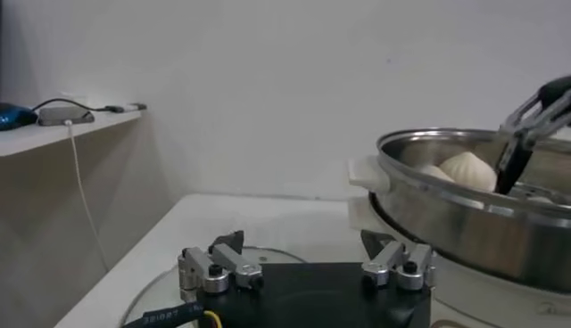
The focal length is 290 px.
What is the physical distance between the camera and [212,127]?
2.263 ft

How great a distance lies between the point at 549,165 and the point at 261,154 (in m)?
0.520

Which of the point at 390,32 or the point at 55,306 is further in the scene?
the point at 55,306

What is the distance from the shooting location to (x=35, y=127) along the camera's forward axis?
1.596 feet

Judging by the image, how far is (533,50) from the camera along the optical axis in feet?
1.862

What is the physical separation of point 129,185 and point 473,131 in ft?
2.545

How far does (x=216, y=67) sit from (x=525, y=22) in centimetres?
62.1

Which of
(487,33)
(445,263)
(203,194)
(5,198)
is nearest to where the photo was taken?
(445,263)

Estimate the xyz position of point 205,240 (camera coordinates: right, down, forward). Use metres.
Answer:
(-0.157, 0.139, 0.555)

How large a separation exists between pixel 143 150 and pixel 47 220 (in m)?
0.387

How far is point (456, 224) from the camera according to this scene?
0.841ft

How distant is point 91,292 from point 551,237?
55.0 cm

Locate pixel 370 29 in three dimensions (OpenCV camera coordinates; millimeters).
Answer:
(166, -275, 587)

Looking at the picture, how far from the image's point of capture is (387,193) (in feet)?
1.087

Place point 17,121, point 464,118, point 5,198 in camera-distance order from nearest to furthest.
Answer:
point 17,121 → point 464,118 → point 5,198

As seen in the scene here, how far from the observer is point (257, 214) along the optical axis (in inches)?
25.52

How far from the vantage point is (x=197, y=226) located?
59.9 centimetres

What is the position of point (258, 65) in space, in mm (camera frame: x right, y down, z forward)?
(-65, -219, 634)

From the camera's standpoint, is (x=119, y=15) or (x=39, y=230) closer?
(x=119, y=15)

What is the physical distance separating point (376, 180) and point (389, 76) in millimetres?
367

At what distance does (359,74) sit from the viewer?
61.6cm

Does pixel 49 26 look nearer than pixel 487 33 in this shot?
No

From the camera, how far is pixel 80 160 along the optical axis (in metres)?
0.751
